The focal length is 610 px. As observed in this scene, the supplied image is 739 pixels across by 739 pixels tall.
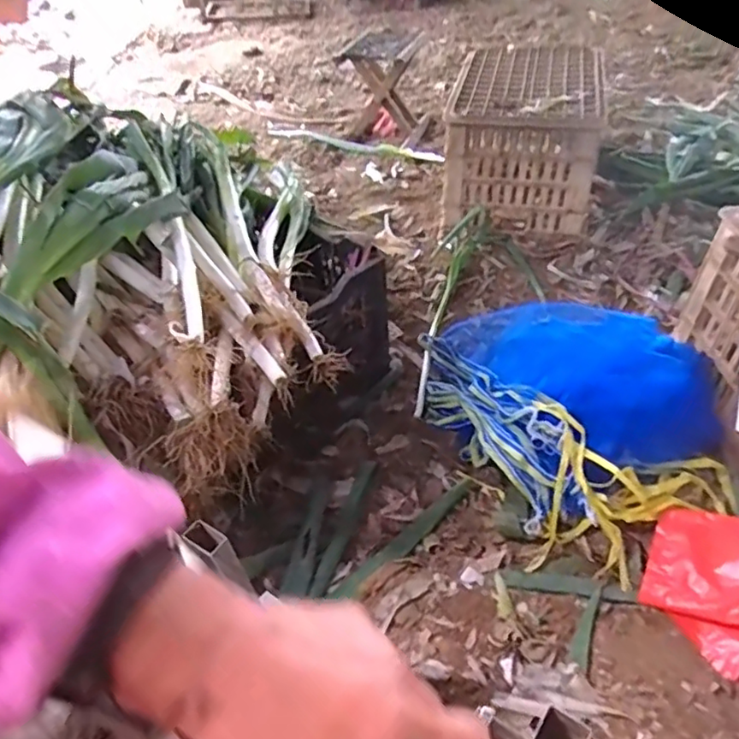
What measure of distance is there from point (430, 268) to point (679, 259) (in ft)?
1.741

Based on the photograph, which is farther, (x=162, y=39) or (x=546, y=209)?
(x=162, y=39)

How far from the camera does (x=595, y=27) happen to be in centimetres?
247.5

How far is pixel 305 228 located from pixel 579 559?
661mm

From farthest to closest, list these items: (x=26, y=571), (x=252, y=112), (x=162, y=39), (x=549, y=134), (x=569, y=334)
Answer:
(x=162, y=39), (x=252, y=112), (x=549, y=134), (x=569, y=334), (x=26, y=571)

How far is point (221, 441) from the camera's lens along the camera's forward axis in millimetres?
720

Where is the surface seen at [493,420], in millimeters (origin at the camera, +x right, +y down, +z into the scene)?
(194, 80, 960)

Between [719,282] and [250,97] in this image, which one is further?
[250,97]

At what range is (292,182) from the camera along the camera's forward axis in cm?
114.7

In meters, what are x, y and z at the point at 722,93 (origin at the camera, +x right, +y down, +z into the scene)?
(1.158, -0.906, 2.009)

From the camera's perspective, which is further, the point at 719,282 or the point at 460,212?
the point at 460,212

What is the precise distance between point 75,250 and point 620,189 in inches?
50.83

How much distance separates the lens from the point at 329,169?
1748mm

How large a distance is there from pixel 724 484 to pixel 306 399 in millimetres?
645

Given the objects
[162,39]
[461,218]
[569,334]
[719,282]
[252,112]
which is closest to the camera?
[719,282]

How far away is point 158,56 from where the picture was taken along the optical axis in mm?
2405

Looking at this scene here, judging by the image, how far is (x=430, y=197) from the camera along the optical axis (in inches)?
62.66

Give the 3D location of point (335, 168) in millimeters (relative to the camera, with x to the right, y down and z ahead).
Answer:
(-97, -579, 1758)

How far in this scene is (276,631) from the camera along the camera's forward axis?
252 millimetres

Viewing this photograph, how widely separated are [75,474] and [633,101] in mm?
2167

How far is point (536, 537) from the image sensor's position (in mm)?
862

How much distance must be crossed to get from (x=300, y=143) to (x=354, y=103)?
288 millimetres

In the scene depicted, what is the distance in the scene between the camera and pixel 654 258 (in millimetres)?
1328
